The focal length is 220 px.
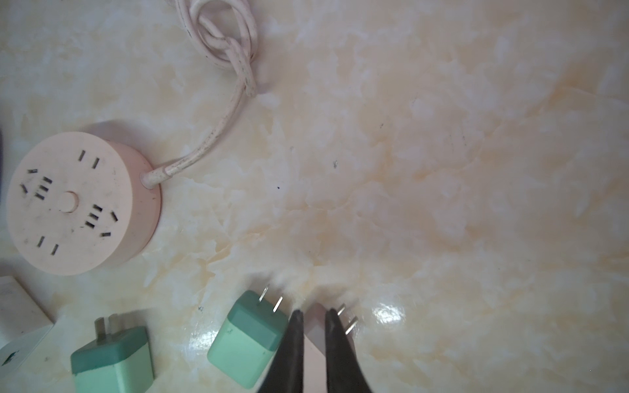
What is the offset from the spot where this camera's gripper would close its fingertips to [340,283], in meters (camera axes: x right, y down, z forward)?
(0.022, 0.014, 0.082)

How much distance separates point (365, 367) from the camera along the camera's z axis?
173mm

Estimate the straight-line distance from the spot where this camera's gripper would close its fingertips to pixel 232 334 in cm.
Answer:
9.0

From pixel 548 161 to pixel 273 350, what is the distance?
0.818ft

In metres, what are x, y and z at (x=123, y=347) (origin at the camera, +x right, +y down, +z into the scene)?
(-0.138, 0.103, 0.161)

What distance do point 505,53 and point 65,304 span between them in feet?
1.38

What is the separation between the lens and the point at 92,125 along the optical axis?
0.645ft

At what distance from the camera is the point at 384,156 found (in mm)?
181

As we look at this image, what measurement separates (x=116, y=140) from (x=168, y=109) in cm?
5.3

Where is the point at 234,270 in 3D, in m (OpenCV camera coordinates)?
(-0.065, 0.056, 0.182)

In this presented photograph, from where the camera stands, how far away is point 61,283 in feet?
0.62

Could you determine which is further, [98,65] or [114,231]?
[98,65]

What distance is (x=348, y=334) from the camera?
174 millimetres

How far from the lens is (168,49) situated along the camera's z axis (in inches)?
7.76

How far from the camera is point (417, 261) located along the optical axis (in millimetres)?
175

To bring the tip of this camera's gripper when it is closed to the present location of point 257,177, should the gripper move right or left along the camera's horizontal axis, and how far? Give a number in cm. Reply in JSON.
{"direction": "left", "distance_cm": 4.6}

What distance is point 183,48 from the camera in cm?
19.6

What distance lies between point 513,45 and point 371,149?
142 mm

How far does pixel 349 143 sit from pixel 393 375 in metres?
0.17

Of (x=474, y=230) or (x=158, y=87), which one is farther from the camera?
(x=158, y=87)

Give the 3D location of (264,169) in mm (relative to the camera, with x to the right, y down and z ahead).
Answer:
(-40, -22, 185)

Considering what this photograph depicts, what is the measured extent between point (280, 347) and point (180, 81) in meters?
0.21

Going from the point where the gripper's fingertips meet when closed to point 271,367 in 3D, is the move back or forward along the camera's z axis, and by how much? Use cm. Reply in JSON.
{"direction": "back", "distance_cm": 3.0}

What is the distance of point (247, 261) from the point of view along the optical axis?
0.18 m
